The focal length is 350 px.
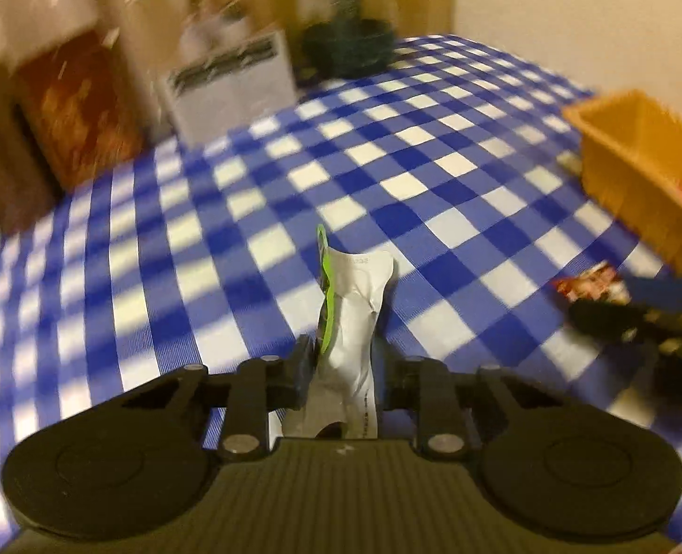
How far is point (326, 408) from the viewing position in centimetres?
13.8

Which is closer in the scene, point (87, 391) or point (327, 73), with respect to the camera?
point (87, 391)

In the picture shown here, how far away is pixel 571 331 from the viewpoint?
0.168 m

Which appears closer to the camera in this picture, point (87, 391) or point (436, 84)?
point (87, 391)

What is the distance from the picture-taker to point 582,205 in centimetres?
22.7

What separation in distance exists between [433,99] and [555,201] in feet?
0.628

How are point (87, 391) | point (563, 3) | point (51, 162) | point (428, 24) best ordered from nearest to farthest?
point (87, 391), point (51, 162), point (563, 3), point (428, 24)

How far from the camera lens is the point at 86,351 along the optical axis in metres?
0.185

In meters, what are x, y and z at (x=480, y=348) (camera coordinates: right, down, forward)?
(0.073, 0.038, 0.172)

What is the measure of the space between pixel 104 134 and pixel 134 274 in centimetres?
18.8

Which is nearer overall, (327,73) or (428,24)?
(327,73)

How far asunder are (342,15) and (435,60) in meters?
0.172

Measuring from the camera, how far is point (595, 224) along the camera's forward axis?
214mm

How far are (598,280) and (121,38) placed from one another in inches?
20.02

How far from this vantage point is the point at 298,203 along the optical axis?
0.255m

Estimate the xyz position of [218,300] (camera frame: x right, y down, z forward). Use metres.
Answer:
(-0.075, 0.015, 0.207)

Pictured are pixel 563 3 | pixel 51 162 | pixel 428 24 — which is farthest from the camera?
pixel 428 24

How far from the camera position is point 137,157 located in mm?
328

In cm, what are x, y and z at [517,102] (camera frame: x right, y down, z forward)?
(20.9, -20.4, 33.8)

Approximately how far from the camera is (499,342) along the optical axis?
17.2 centimetres

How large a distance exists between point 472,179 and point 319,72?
10.90 inches

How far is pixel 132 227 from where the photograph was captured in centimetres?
25.9

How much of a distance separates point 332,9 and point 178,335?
0.376 meters
